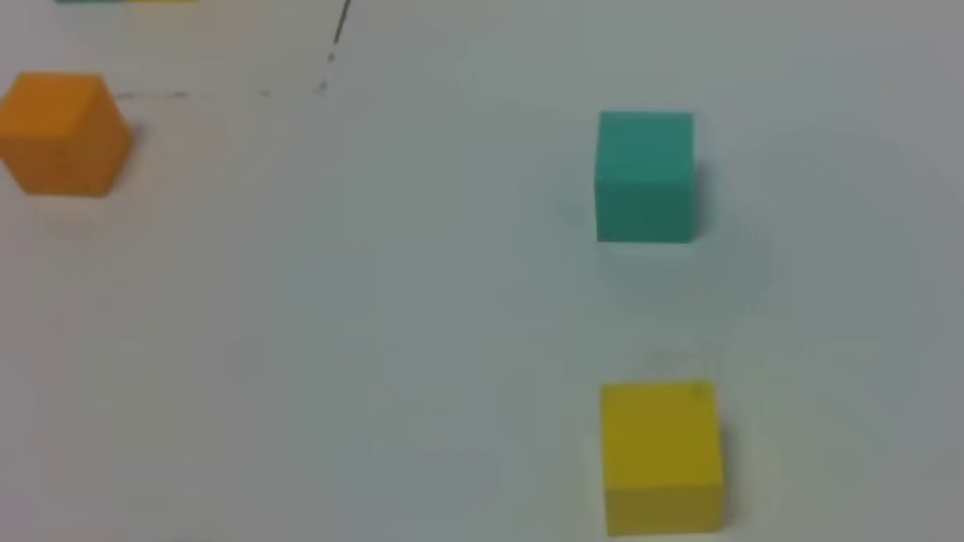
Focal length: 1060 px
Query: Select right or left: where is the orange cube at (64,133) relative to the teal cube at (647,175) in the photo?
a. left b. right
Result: a. left
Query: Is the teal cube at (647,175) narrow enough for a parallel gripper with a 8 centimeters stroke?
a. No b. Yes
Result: b. Yes
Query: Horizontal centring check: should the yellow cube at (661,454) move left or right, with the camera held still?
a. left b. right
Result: a. left
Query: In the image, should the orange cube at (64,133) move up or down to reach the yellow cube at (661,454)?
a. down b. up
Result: a. down
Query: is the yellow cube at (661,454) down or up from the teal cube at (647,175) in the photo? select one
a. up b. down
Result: b. down
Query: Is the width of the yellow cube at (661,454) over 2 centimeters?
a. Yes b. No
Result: a. Yes
